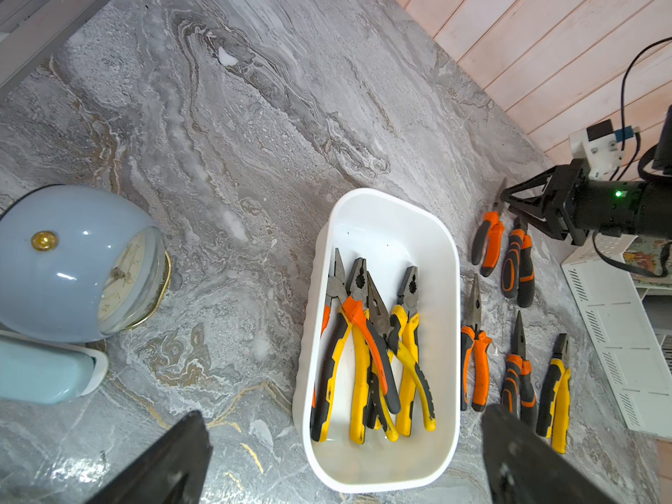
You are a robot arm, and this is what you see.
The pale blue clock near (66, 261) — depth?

146 millimetres

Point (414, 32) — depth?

479 millimetres

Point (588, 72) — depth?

478 millimetres

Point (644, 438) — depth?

533 millimetres

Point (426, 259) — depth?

343 millimetres

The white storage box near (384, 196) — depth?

286 millimetres

